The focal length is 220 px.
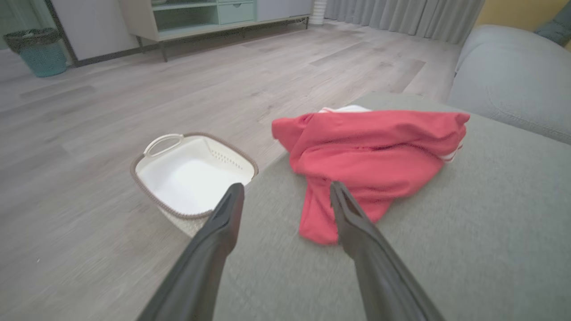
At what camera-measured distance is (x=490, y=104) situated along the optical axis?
1.707ft

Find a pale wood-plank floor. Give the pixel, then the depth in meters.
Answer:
(133, 112), 1.021 meters

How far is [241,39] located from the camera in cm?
213.7

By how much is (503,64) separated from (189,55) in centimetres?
187.1

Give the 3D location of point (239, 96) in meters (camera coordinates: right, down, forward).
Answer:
(-0.252, -0.404, 1.200)

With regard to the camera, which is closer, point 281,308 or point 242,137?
point 281,308

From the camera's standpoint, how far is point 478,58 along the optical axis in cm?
93.1

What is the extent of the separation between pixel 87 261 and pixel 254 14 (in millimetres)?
2225

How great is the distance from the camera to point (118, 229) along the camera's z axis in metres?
0.58

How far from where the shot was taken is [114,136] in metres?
0.88

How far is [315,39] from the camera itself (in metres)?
2.33

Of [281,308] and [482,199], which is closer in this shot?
[281,308]

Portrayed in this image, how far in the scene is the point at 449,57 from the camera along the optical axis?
2166 millimetres

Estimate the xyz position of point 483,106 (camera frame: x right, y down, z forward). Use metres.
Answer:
(0.505, -0.163, 0.536)

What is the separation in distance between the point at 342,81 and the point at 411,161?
1387mm

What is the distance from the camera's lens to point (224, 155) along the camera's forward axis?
2.049 feet

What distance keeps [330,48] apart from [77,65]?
79.63 inches

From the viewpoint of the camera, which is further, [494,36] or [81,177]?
[494,36]
